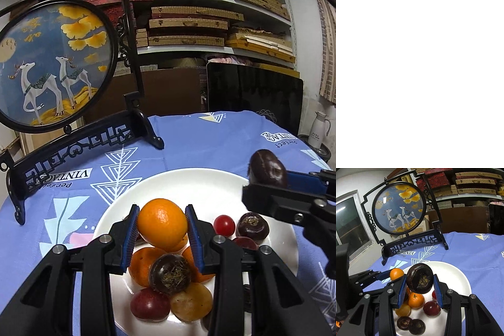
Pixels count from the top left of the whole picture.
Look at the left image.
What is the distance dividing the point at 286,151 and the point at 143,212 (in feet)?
1.31

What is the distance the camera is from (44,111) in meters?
0.23

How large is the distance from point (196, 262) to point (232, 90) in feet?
3.66

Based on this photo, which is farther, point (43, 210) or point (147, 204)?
point (43, 210)

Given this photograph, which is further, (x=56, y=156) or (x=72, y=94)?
(x=56, y=156)

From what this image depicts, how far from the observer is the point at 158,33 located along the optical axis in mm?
760

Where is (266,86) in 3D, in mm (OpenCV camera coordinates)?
(733, -604, 895)

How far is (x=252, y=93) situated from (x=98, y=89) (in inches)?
41.54

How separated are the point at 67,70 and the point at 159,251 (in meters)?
0.35

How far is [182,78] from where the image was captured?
935 mm

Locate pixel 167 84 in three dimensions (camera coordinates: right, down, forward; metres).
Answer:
(0.000, -0.553, 0.946)

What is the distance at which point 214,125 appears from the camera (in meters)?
0.46

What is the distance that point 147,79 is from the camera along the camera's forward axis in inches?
36.20

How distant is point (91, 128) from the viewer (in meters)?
0.32

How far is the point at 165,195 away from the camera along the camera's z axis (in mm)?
244

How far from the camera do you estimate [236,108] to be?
100.0 centimetres

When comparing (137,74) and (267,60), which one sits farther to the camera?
(267,60)
